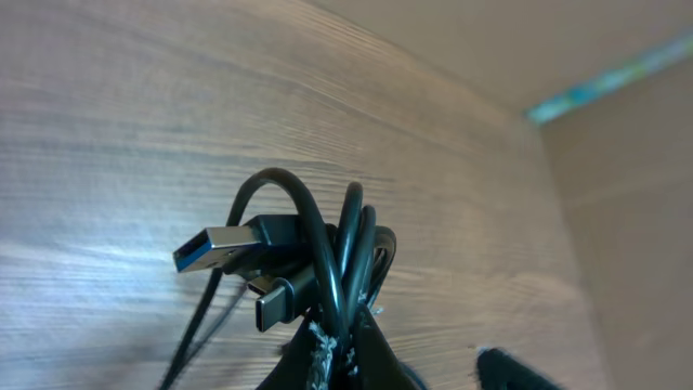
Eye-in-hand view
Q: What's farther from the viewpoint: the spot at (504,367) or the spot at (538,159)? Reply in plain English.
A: The spot at (538,159) is deeper.
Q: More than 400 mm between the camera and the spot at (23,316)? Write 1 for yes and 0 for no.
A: 0
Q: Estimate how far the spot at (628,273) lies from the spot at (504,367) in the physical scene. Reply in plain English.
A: ~654 mm
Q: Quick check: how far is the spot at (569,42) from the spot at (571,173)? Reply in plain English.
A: It's about 284 mm.
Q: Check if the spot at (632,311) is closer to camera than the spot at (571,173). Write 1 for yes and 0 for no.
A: 1
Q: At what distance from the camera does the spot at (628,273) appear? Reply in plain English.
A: Somewhere near 646 mm.
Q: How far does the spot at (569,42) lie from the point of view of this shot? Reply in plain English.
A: Roughly 612 mm.
